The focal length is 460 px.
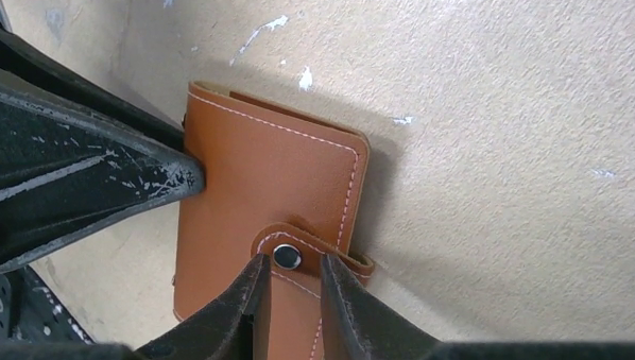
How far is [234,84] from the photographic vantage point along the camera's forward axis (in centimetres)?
17.6

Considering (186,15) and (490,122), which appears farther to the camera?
(186,15)

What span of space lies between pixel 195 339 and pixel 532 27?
0.11 metres

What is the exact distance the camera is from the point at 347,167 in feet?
0.47

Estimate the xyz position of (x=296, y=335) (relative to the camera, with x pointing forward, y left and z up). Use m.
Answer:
(0.166, 0.008, -0.057)

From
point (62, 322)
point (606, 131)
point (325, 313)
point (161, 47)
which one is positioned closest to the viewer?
point (606, 131)

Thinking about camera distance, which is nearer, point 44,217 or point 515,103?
point 515,103

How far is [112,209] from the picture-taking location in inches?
6.23

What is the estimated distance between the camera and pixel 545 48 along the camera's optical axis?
120 mm

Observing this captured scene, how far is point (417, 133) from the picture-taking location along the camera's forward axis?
14.2cm

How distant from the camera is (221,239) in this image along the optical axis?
0.573 ft

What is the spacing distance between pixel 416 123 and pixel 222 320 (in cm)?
8.5

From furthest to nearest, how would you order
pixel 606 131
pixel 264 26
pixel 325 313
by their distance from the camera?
1. pixel 264 26
2. pixel 325 313
3. pixel 606 131

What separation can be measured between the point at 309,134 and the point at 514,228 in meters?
0.07

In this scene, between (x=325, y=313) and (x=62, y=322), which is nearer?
(x=325, y=313)

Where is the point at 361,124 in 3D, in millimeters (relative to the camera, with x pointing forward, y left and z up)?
(151, -14, 18)

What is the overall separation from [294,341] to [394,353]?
0.10 m

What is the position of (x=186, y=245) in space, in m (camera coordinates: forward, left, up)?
(0.186, 0.054, -0.027)

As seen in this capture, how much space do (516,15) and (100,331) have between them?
0.935 ft

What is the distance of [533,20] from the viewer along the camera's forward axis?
0.12m

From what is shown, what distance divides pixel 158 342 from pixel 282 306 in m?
0.09

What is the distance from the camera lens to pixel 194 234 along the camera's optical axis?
181 mm

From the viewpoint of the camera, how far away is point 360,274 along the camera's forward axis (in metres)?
0.15
